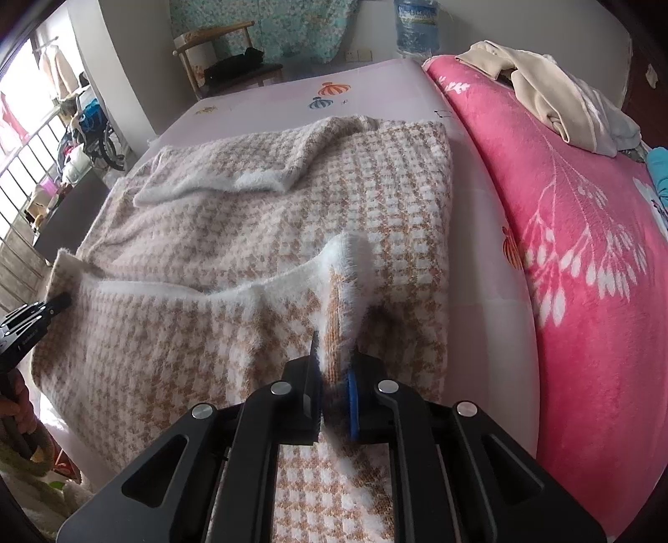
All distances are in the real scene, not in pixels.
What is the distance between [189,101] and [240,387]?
188.0 centimetres

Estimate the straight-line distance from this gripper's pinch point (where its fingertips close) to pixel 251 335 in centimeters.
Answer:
4.4

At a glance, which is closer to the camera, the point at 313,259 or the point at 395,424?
the point at 395,424

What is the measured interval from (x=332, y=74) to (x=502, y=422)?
0.638 meters

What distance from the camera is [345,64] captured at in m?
1.238

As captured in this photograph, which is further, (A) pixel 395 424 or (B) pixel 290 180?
(B) pixel 290 180

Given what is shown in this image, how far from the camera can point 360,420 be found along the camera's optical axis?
0.222 feet

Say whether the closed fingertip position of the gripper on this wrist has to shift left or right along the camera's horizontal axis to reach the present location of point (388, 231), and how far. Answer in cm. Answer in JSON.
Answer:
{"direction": "right", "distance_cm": 3.4}

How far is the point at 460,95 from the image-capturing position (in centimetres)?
28.5

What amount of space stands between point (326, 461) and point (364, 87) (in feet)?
1.638

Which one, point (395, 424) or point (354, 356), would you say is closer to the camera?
point (395, 424)

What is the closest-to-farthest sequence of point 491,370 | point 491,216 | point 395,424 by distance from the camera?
point 395,424, point 491,370, point 491,216

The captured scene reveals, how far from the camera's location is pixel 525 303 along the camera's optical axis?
0.459 ft

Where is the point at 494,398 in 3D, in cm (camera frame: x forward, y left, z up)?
(11.3, -9.3, -6.9)

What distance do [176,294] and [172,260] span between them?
0.030 metres

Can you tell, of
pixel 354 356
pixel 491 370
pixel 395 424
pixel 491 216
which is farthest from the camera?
pixel 491 216

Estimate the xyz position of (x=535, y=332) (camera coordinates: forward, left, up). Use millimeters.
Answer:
(134, -140, -38)

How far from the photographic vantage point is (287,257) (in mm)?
150

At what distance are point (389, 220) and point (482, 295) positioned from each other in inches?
3.01

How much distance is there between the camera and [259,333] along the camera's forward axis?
0.132m

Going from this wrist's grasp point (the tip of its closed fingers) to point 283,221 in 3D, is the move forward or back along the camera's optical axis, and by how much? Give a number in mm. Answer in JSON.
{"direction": "forward", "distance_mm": 45}

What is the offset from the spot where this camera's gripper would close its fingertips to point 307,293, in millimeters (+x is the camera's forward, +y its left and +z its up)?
(4, 14, 28)

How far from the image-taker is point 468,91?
0.274 m

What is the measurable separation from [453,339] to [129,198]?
367mm

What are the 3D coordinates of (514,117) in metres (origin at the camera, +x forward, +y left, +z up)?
(0.215, -0.230, 0.200)

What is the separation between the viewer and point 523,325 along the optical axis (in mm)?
132

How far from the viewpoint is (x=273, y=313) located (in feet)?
0.449
